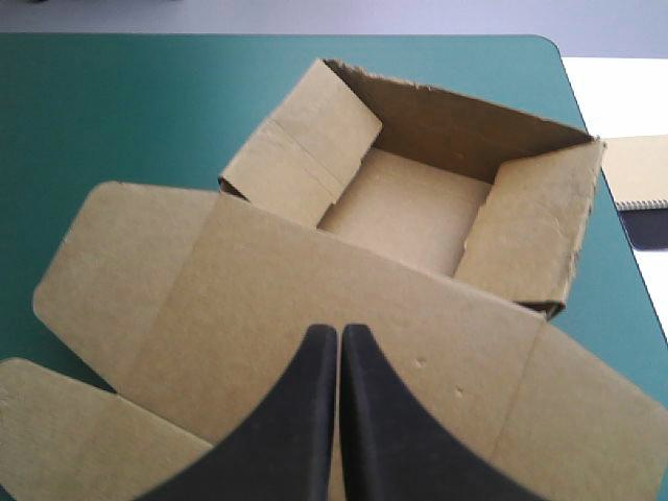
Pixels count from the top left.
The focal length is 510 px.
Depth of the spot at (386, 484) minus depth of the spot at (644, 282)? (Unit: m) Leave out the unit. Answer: -0.429
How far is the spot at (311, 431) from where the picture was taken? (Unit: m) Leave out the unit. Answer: 0.076
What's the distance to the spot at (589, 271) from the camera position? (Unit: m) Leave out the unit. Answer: 0.498
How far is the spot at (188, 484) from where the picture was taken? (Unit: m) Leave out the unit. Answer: 0.061
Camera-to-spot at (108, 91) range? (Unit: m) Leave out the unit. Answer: 0.639
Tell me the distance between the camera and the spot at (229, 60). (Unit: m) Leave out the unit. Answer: 0.670
